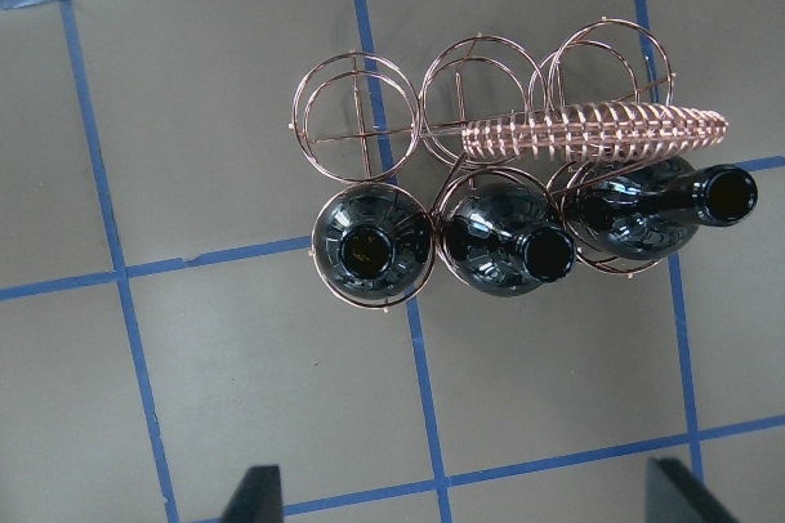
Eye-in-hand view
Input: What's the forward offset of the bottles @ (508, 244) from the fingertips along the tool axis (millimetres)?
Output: 157 mm
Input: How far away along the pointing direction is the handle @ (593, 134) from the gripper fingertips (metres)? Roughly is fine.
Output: 0.05 m
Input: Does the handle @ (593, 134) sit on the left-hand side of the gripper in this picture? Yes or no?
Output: no
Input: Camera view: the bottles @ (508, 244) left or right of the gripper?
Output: right
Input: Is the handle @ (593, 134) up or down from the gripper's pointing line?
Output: up
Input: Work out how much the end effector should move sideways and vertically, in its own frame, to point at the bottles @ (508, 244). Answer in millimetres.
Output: 36 mm right and 49 mm up
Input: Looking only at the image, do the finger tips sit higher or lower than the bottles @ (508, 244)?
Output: lower
